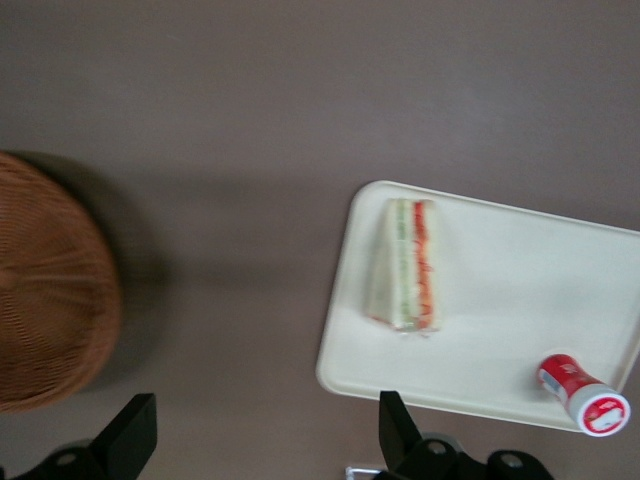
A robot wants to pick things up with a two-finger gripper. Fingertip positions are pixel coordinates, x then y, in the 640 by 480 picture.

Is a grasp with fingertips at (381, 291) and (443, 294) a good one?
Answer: Yes

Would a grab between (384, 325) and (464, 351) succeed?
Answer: No

